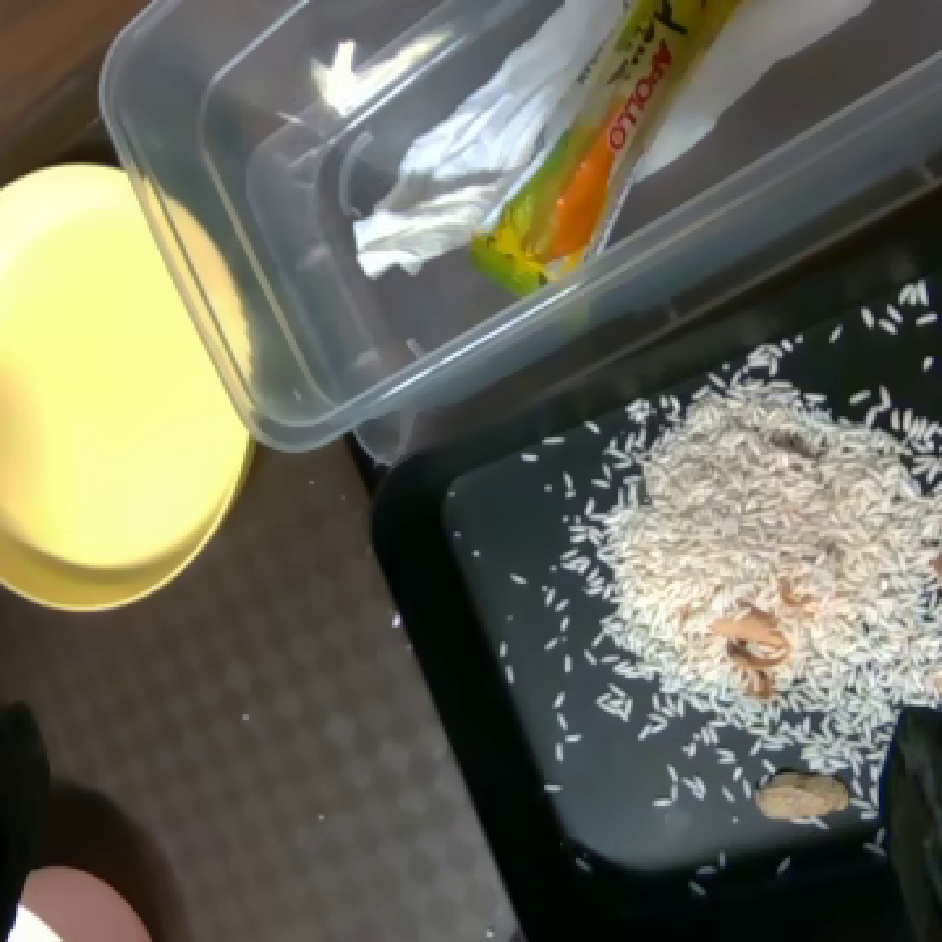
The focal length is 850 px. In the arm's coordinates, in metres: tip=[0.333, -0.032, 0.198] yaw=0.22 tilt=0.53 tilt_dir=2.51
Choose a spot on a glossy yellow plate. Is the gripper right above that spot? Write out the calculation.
Glossy yellow plate: at (79, 433)
Going straight down, the gripper lands at: (673, 552)
Gap right in the image ≈ -0.255 m
Gap up in the image ≈ 0.039 m
Image right, in the arm's axes = (cos(yaw), sin(yaw)) = (cos(0.22), sin(0.22)) = (0.976, 0.218)
Image up, in the arm's axes = (-sin(yaw), cos(yaw)) = (-0.218, 0.976)
Move = gap right * image right + gap up * image up = -0.255 * (0.976, 0.218) + 0.039 * (-0.218, 0.976) = (-0.257, -0.018) m
New position = tip + move = (0.333, -0.032) + (-0.257, -0.018) = (0.076, -0.050) m
Distance to move = sqrt((-0.257)^2 + (-0.018)^2) = 0.258 m
Lined up (within 0.02 m)? 0.258 >= 0.02, so no
